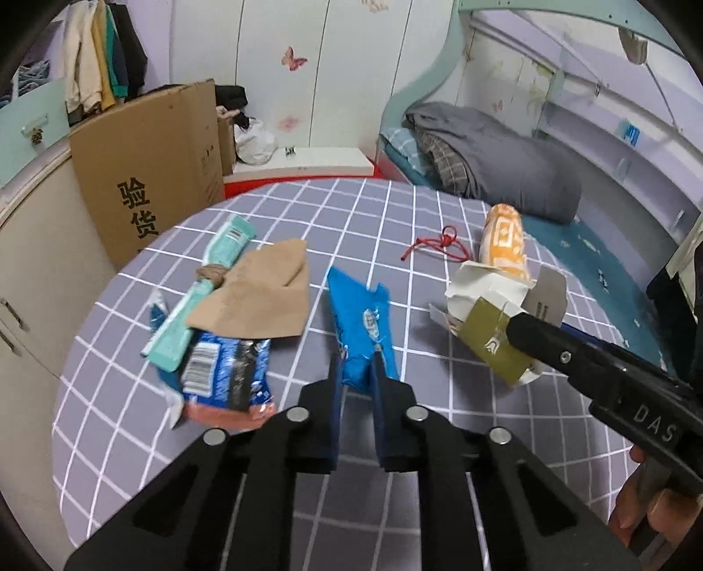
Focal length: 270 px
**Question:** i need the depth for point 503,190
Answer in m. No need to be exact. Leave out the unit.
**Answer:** 0.89

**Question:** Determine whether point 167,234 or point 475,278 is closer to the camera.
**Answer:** point 475,278

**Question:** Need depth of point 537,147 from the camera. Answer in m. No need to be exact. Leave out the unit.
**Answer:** 0.89

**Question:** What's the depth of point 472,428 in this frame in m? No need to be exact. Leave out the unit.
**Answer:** 0.14

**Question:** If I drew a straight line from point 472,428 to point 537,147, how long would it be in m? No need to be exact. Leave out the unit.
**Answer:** 1.32

